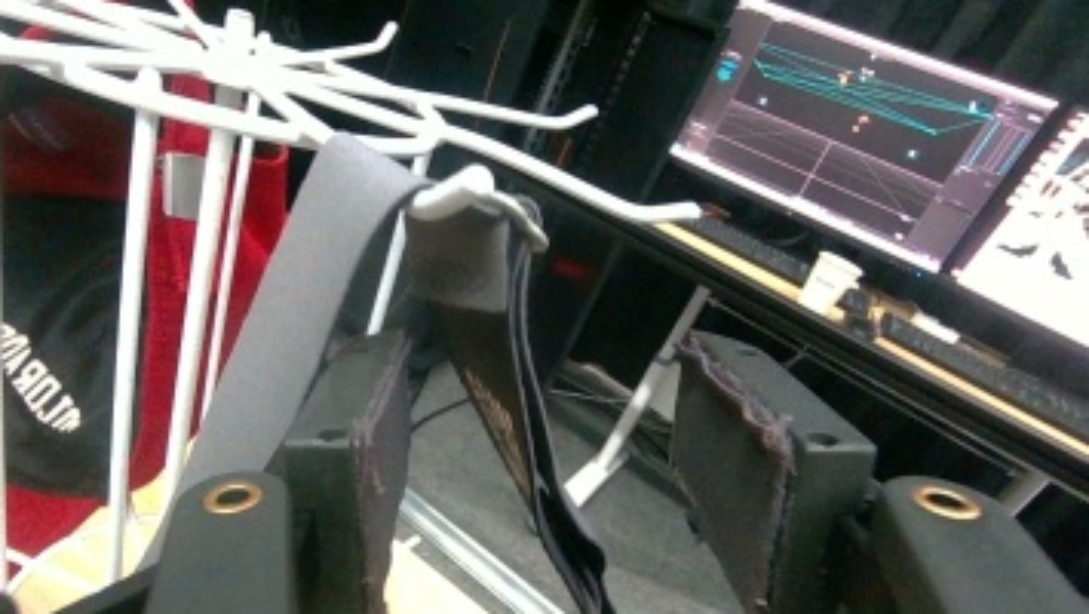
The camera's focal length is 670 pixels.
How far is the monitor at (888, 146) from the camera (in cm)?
127.0
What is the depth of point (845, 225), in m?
1.362
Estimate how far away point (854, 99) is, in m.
1.309
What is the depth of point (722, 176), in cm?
146.3
